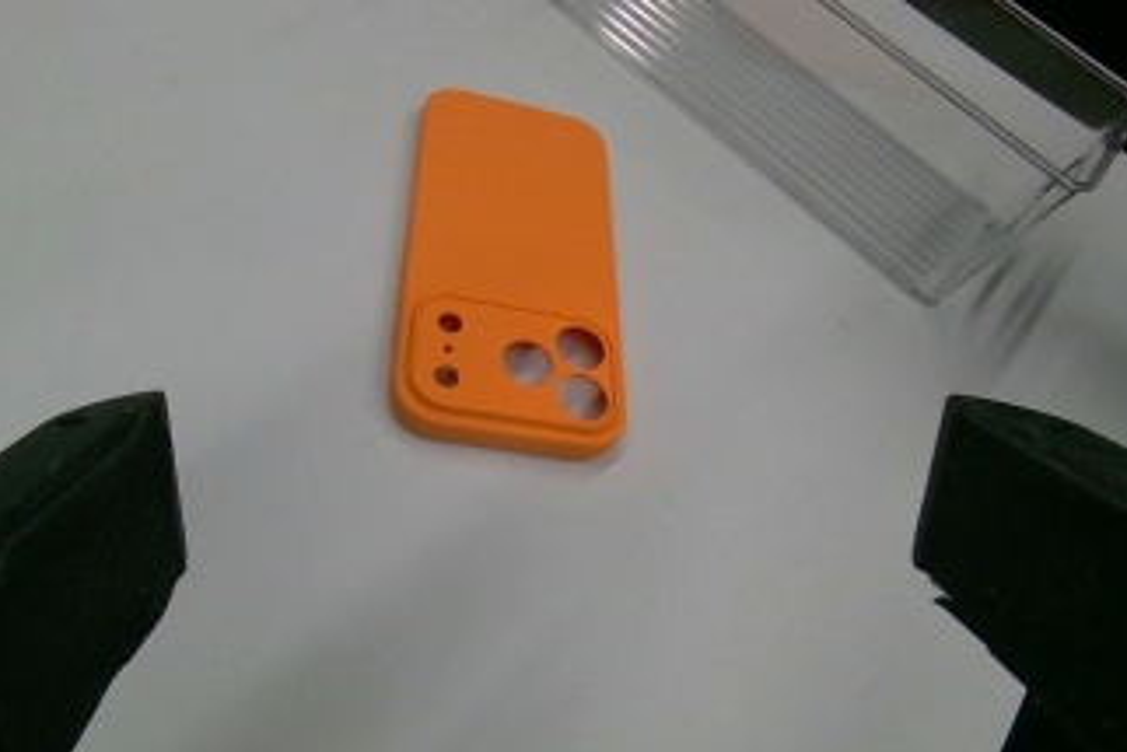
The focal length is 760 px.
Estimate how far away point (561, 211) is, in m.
0.281
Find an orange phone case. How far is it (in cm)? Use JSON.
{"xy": [509, 355], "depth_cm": 24.5}
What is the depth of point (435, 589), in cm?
21.1
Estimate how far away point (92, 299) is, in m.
0.226
